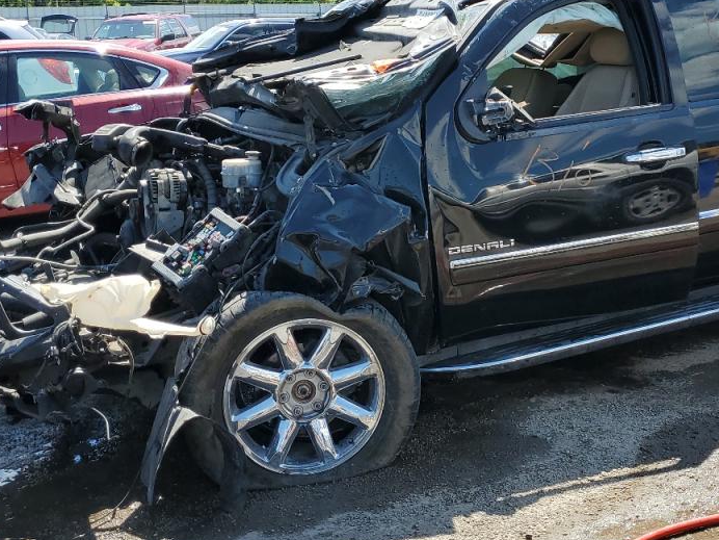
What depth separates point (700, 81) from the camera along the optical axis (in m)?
4.72

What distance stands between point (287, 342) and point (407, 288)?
57 centimetres

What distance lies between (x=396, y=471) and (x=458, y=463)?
27cm

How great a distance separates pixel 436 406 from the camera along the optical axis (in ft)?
16.2

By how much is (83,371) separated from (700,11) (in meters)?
3.21

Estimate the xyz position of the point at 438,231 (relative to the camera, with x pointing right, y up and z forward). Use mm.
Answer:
(332, 160, 4291)

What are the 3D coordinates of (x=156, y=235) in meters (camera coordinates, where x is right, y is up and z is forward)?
(-0.90, 0.16, 4.73)

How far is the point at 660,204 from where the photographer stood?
181 inches

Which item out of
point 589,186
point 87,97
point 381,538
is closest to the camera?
point 381,538

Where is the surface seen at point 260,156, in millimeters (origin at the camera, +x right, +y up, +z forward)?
(-438, 507, 4676)

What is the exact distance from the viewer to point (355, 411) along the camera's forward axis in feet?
13.6

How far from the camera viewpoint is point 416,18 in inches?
192

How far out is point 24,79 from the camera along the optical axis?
858 cm

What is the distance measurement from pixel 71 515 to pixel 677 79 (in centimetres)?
318

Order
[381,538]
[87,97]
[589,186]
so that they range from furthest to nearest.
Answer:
1. [87,97]
2. [589,186]
3. [381,538]

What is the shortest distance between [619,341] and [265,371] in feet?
5.48

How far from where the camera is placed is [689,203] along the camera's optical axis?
466cm

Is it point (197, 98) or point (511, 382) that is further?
point (197, 98)

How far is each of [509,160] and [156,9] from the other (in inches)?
2327

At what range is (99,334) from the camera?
13.2ft

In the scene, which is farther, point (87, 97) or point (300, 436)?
point (87, 97)

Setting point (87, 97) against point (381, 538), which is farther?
point (87, 97)

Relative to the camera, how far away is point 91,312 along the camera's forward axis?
403cm
